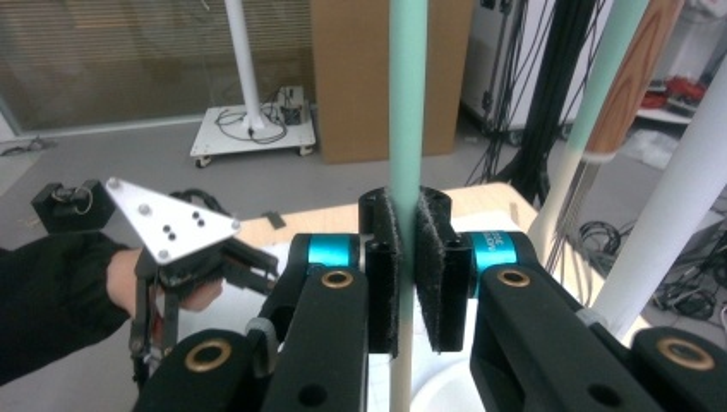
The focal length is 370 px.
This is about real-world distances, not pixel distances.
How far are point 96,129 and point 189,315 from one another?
2.539m

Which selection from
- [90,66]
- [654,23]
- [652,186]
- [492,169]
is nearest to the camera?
[654,23]

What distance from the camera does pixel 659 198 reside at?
14.9 cm

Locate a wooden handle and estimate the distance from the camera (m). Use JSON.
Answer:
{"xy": [628, 81], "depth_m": 0.150}

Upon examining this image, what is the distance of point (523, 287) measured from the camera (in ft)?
0.217

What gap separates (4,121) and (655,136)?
392.0 centimetres

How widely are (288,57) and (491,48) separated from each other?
1.208 metres

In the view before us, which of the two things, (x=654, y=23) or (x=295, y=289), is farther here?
(x=654, y=23)

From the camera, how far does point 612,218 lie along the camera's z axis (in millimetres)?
1656

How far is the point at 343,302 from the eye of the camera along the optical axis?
6.2 cm

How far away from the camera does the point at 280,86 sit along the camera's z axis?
7.974 feet

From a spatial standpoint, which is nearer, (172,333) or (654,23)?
(654,23)

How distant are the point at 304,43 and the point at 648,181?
6.797 feet

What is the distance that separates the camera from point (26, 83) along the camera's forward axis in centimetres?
218.5

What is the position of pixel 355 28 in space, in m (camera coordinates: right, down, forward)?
(-0.036, -0.783, 1.647)

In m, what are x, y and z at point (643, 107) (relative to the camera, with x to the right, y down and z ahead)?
(1.741, -0.609, 2.300)

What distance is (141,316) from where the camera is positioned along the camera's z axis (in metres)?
0.275

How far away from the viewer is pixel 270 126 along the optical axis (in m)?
2.211
